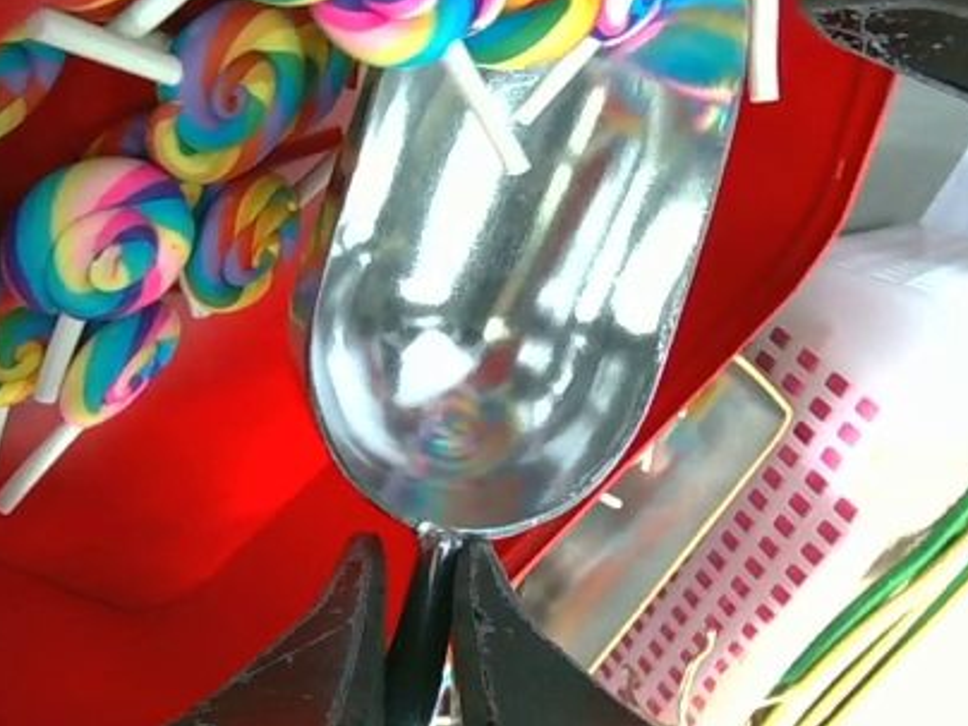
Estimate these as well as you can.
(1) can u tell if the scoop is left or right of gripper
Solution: right
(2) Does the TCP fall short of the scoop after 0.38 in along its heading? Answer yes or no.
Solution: yes
